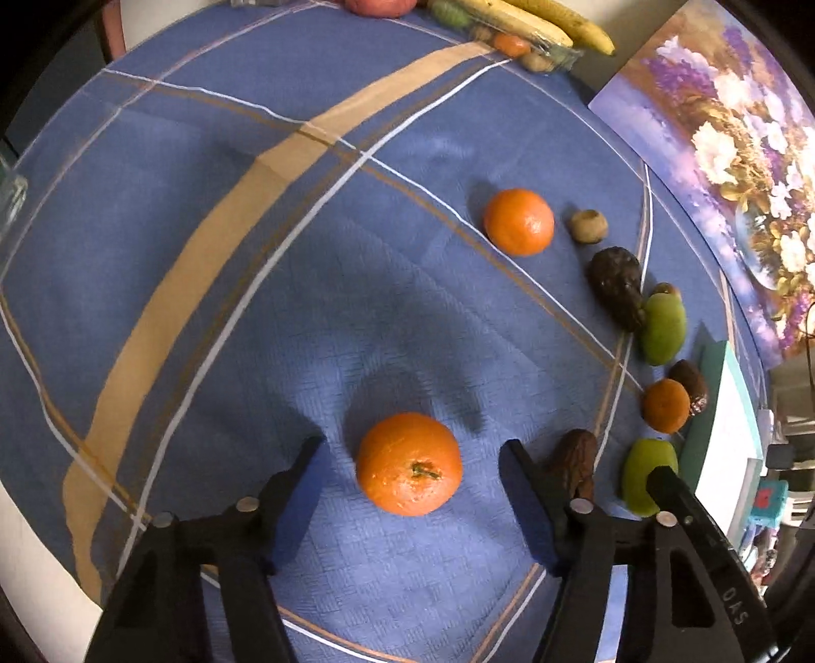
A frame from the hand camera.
The estimated width of the orange is 36 mm.
